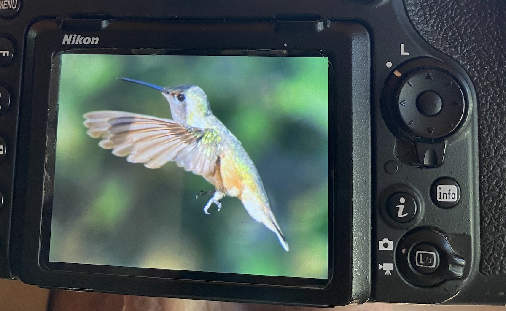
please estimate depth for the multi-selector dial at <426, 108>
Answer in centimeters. 12.5 centimeters.
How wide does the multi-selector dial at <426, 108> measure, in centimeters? 2.1 centimeters.
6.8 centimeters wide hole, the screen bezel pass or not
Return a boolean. False
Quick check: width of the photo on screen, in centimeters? 6.5 centimeters.
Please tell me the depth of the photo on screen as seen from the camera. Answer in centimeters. 13.3 centimeters.
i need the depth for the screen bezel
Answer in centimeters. 13.4 centimeters.
